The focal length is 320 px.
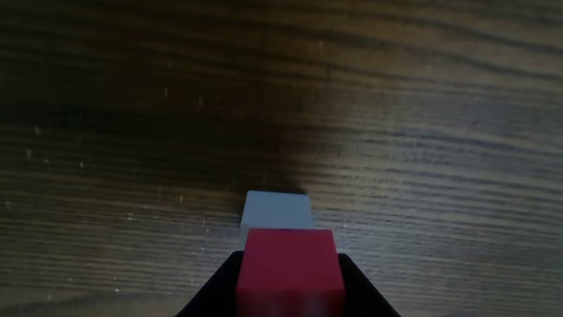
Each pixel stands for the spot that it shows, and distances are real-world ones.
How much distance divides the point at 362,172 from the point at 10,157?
0.143 metres

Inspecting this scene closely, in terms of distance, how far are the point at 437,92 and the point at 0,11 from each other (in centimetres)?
16.0

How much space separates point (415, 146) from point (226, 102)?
7.8 cm

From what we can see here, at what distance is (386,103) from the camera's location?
0.397 feet

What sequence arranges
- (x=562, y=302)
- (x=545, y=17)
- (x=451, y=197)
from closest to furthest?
(x=545, y=17) < (x=451, y=197) < (x=562, y=302)

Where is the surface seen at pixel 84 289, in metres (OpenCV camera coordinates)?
(-0.094, 0.062, 0.151)

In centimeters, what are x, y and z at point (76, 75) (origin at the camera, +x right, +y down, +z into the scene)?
(-7.6, -3.1, 11.7)

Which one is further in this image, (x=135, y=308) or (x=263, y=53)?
(x=135, y=308)

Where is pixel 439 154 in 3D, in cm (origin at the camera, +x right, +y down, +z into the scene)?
(6.5, -0.2, 12.8)

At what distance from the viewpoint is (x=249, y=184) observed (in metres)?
0.132

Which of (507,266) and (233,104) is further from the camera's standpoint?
(507,266)

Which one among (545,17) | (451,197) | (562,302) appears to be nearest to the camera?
(545,17)

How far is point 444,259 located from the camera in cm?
14.7

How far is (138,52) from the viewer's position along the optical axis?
0.374ft

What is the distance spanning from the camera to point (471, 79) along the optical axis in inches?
4.65

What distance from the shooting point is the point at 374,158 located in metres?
0.129

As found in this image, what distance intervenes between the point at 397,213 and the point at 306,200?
41 millimetres

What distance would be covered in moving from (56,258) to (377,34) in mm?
167

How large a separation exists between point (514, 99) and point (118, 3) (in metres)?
0.152

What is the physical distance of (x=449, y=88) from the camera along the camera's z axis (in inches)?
4.70

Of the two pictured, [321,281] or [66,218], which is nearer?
[321,281]

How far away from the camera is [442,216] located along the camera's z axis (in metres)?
0.139

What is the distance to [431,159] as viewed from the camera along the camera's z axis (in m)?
0.129
